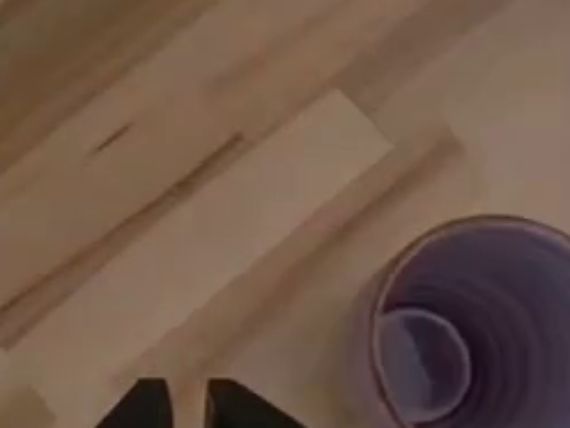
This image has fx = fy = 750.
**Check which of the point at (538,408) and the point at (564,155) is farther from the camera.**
The point at (564,155).

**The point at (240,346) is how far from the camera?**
34cm.

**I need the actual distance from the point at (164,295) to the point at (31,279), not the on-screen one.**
6cm.

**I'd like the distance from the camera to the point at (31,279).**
34cm.

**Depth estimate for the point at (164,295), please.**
34cm.

